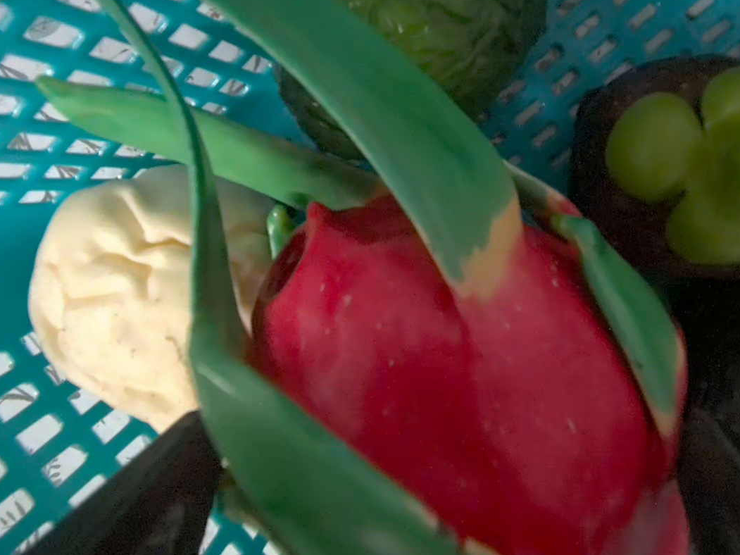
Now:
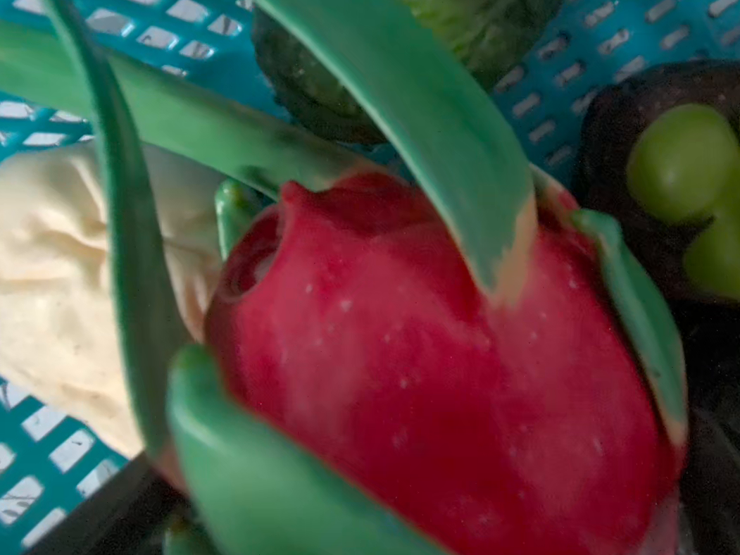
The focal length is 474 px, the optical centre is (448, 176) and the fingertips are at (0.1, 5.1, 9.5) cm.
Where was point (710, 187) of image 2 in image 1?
[679, 164]
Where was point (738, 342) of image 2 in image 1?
out of view
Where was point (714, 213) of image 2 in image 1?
[685, 187]
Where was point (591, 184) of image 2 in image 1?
[581, 179]
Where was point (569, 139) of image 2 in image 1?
[569, 140]
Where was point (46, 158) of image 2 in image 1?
[102, 189]
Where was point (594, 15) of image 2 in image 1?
[584, 26]
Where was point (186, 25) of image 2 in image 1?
[225, 65]
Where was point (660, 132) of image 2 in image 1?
[629, 121]
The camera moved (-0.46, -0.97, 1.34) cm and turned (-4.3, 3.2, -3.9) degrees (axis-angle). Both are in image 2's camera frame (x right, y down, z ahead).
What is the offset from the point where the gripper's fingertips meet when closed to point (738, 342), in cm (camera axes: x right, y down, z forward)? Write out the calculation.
Same point in image 1: out of view, so can't triangulate
Depth: about 11.7 cm
Right of the camera: about 7.2 cm
Down from the camera: about 3.8 cm
From the fingertips = (right, down, depth) - fingertips = (7.2, 3.8, 11.7) - (0.1, 5.1, 9.5) = (7.1, -1.3, 2.2) cm
If I closed now, would that point be between the fingertips? no
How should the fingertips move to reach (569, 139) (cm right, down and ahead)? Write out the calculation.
Same point in image 1: (569, 140)
Lens distortion: small
With the camera's turn undone = (569, 140) rotated by (4.3, -3.2, 3.9) degrees = (545, 112)
Shift in y = 112 - 139 = -27 px
Pixels from centre = 112 - 176 = -64 px
Depth = (focal length * move down - pixels from centre * move ahead) / shift = (474 * (-0.97) - (-64) * 1.34) / (-27) = (-459.78 - (-85.76)) / (-27) = -374.02 / (-27) = 13.9 cm
Right of the camera = (x - centre x) * depth / focal length = (569 - 448) * 13.9 / 474 = 3.5 cm
Down from the camera = (y - centre y) * depth / focal length = (139 - 176) * 13.9 / 474 = -1.1 cm
From the fingertips = (right, down, depth) - fingertips = (3.5, -1.1, 13.9) - (0.1, 5.1, 9.5) = (3.4, -6.2, 4.4) cm
If I closed now, would that point be between the fingertips? no
